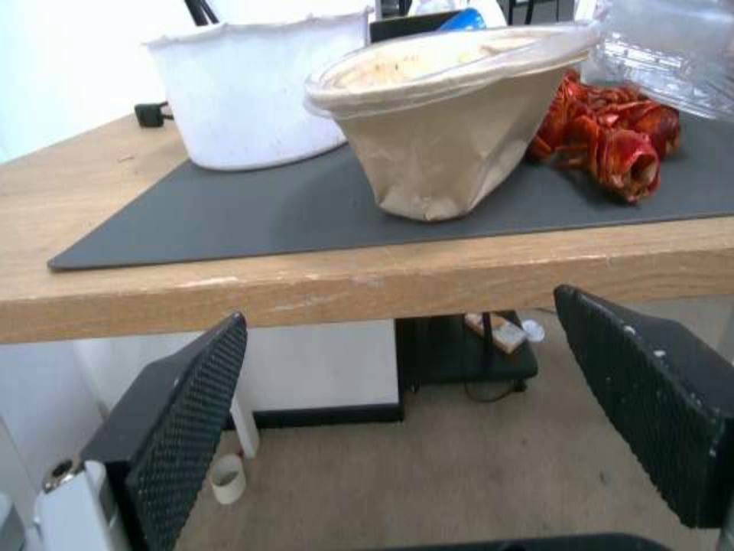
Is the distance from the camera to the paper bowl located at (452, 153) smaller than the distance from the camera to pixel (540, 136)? yes
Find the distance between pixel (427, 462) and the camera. 39.9 inches
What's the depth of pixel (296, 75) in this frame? 12.1 inches
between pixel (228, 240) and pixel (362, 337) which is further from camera pixel (362, 337)
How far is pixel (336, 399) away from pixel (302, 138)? 35.4 inches
